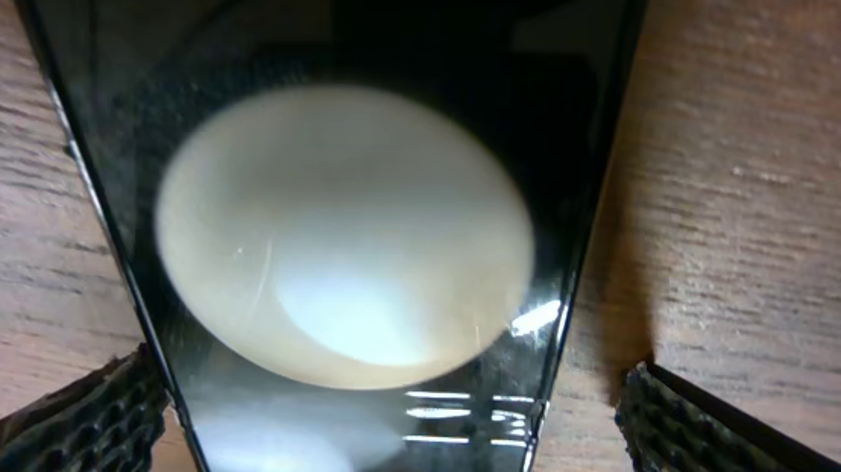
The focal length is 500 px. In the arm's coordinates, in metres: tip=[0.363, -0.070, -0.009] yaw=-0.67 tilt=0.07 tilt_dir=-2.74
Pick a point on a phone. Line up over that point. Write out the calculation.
Phone: pixel (485, 26)
Where the gripper would land: (397, 386)
Gap right in the picture ≈ 0.010 m
Gap up in the picture ≈ 0.066 m
Picture right, in the arm's axes = (cos(yaw), sin(yaw)) = (cos(-0.67), sin(-0.67)) = (0.784, -0.621)
Picture up, in the arm's axes = (-sin(yaw), cos(yaw)) = (0.621, 0.784)
Move = gap right · picture right + gap up · picture up = 0.010 · (0.784, -0.621) + 0.066 · (0.621, 0.784) = (0.049, 0.046) m
Goal = tip + move = (0.363, -0.070) + (0.049, 0.046) = (0.412, -0.024) m
Length of the move = √(0.049² + 0.046²) = 0.067 m
Lined up before moving (within 0.02 m)? 0.067 ≥ 0.02, so no
